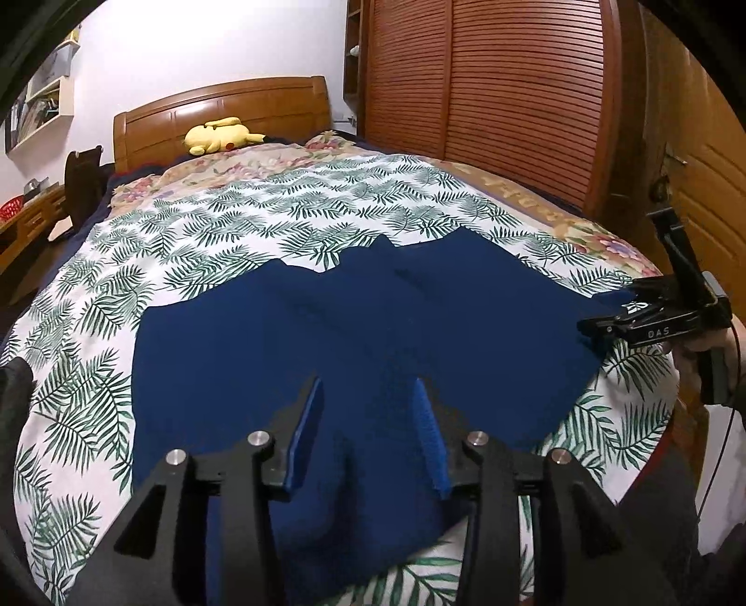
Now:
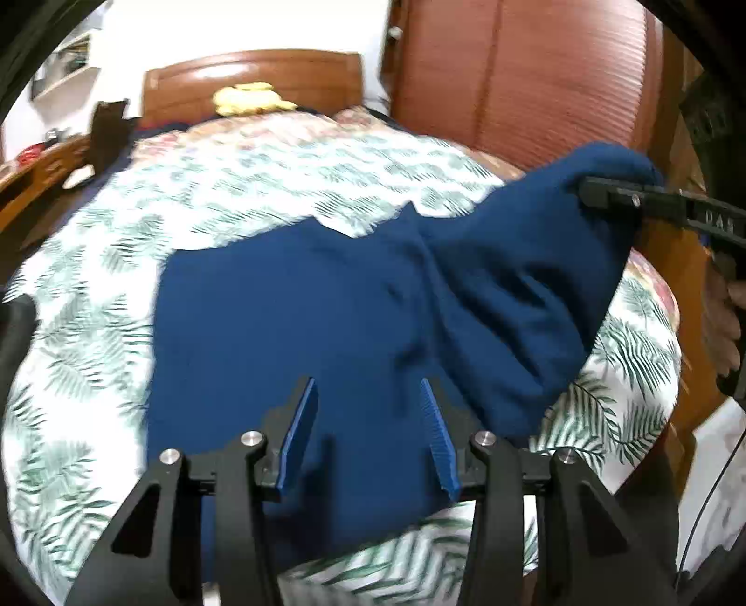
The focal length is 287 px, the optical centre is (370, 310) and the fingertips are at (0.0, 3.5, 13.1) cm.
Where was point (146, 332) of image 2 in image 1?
[130, 392]
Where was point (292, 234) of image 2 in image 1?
[258, 277]
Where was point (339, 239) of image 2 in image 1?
[307, 277]
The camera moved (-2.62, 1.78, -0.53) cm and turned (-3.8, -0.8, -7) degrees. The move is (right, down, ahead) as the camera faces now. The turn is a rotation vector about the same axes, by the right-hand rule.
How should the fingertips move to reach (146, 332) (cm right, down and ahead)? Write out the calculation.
Same point in image 1: (130, 392)
Lens distortion: too large to triangulate
Depth ≈ 22.4 cm
Right of the camera ≈ -22.6 cm
Down from the camera ≈ 2.1 cm
Offset = (right, down, depth) - fingertips = (-22.6, 2.1, 22.4) - (0.0, 3.5, 13.1) = (-22.6, -1.4, 9.3) cm
Between the fingers? no
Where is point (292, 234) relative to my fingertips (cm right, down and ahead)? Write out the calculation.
Same point in image 1: (258, 277)
Lens distortion: too large to triangulate
Depth ≈ 31.9 cm
Right of the camera ≈ -9.2 cm
Down from the camera ≈ -9.0 cm
Offset = (right, down, depth) - fingertips = (-9.2, -9.0, 31.9) - (0.0, 3.5, 13.1) = (-9.2, -12.5, 18.8) cm
Between the fingers? no
